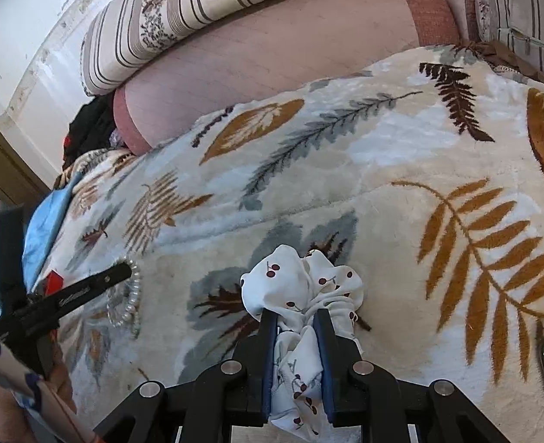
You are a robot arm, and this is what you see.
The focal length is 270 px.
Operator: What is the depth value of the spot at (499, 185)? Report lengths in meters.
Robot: 0.151
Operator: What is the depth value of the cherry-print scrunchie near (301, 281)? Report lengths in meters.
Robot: 0.114
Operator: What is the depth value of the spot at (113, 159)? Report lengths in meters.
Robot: 0.611
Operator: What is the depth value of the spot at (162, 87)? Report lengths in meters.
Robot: 0.491
